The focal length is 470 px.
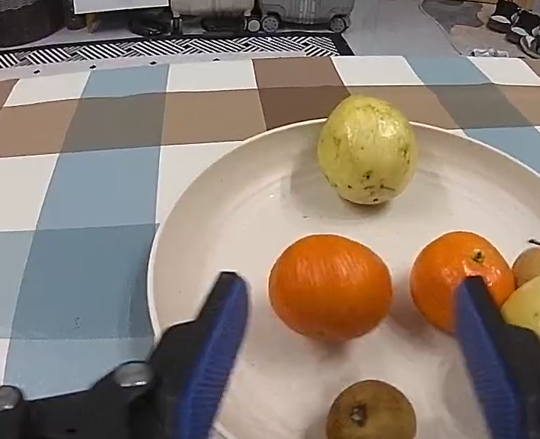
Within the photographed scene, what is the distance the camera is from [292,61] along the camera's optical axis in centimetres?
41.3

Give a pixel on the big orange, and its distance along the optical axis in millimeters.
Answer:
[330, 286], 166 millimeters

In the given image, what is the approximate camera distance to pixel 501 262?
0.187 meters

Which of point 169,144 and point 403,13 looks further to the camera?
point 403,13

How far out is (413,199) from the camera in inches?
10.56

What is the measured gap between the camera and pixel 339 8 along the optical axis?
1.859 m

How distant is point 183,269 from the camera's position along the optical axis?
0.214 metres

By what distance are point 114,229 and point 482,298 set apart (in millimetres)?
206

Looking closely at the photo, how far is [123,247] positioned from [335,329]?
13.0 centimetres

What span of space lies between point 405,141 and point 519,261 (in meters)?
0.087

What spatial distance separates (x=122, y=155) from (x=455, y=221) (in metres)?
0.216

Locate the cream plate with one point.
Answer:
[212,233]

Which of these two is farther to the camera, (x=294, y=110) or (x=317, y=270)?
(x=294, y=110)

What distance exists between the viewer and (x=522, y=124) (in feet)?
1.144

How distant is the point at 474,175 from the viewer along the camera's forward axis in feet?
0.884

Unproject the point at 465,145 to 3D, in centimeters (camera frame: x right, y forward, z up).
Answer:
(12.1, 27.1, 4.5)

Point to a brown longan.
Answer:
[535, 267]

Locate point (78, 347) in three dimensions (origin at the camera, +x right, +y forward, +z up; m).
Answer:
(-0.090, 0.200, -0.060)

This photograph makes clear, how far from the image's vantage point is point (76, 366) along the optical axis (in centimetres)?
19.2
